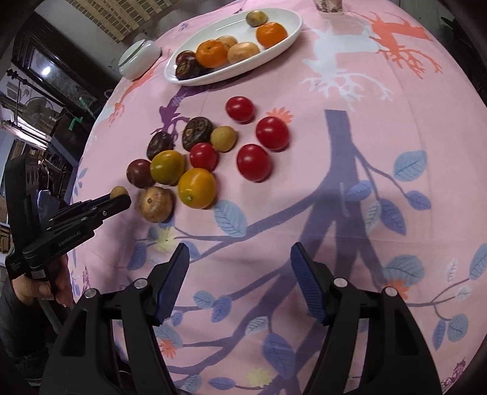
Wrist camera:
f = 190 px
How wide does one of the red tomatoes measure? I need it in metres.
My estimate is 0.034m.
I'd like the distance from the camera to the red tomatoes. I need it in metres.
0.152m.
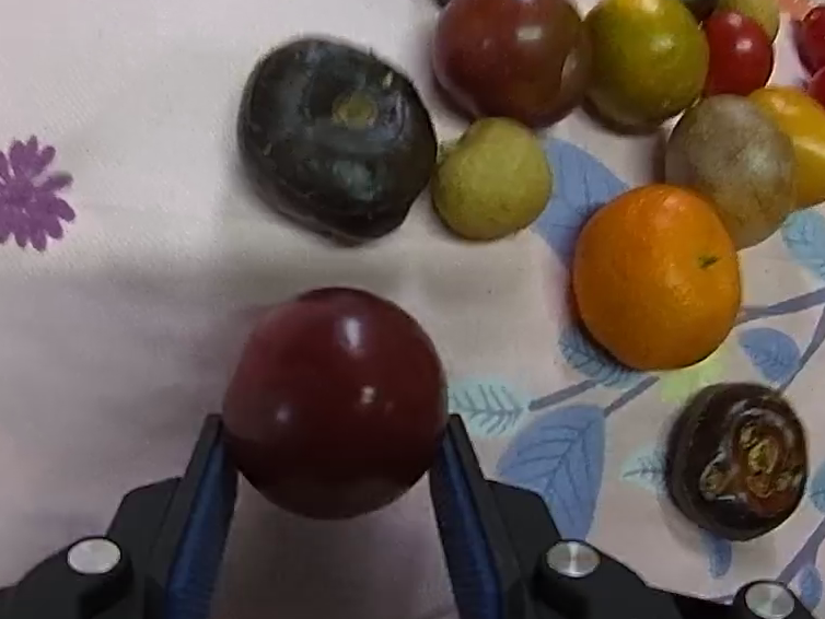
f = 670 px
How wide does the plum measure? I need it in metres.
My estimate is 0.033m.
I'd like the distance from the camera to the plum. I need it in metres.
0.094m.
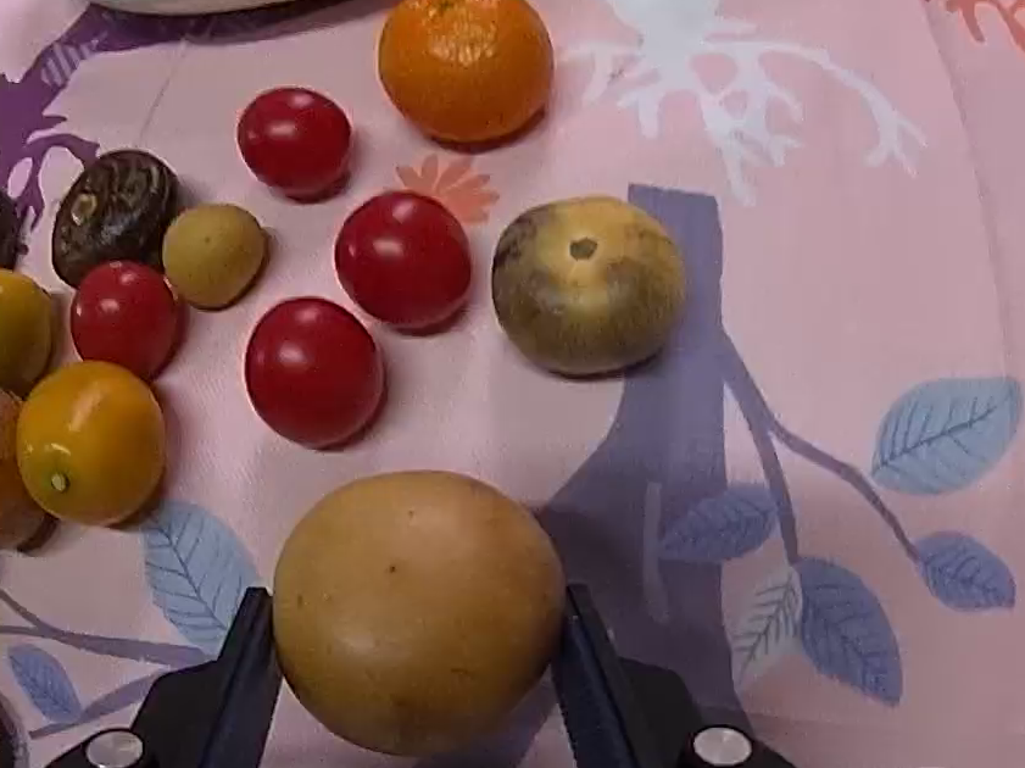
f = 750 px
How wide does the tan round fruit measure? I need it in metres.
My estimate is 0.041m.
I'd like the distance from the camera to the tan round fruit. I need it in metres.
0.094m.
